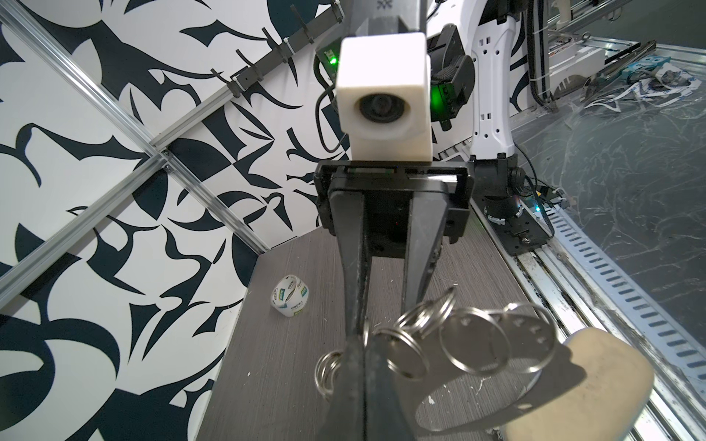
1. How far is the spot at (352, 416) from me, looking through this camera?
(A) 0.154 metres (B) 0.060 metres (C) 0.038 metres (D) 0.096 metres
B
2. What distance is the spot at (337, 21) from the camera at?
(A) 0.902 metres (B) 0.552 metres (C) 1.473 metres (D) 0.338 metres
B
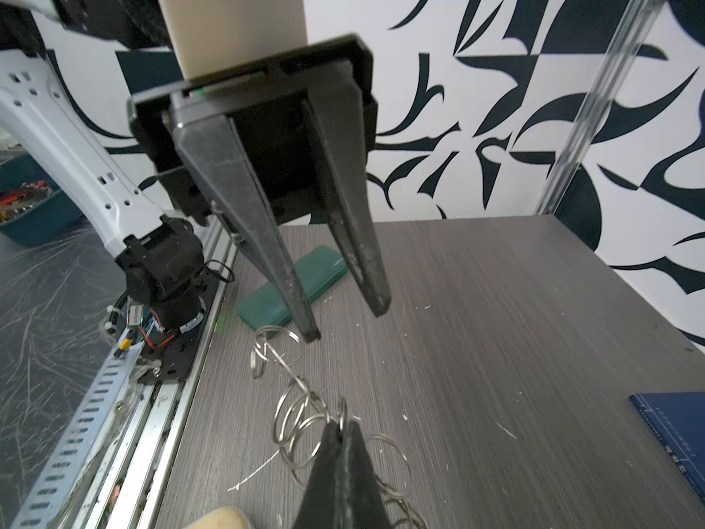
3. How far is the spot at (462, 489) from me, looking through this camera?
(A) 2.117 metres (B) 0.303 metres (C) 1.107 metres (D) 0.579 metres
B
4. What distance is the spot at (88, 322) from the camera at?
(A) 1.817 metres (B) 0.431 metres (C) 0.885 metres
B
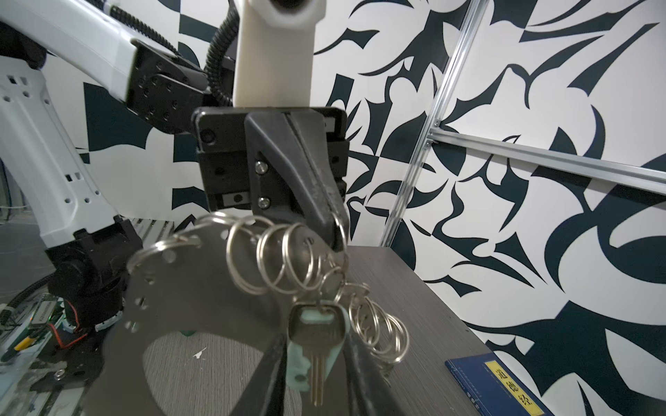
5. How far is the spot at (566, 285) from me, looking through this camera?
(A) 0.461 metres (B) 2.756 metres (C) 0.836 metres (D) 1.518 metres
A
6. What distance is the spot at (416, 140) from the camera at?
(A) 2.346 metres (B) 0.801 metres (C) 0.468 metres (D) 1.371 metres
B
